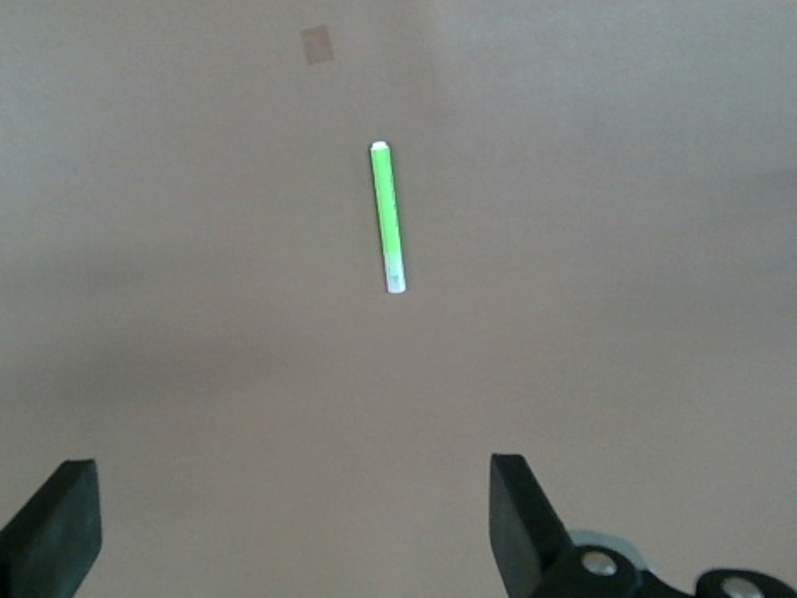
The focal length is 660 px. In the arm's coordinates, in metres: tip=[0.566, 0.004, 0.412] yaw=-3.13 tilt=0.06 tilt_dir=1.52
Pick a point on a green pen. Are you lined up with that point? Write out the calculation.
Green pen: at (380, 152)
Where the gripper would land: (329, 221)
Offset right in the image ~ 0.045 m
Offset up in the image ~ 0.059 m
Image right, in the arm's axes = (cos(yaw), sin(yaw)) = (cos(-3.13), sin(-3.13)) = (-1.000, -0.012)
Image up, in the arm's axes = (-sin(yaw), cos(yaw)) = (0.012, -1.000)
Move = offset right * image right + offset up * image up = 0.045 * (-1.000, -0.012) + 0.059 * (0.012, -1.000) = (-0.044, -0.060) m
New position = tip + move = (0.566, 0.004) + (-0.044, -0.060) = (0.522, -0.056) m
Distance to move = sqrt((-0.044)**2 + (-0.060)**2) = 0.074 m
Lined up (within 0.02 m)? 0.074 >= 0.02, so no
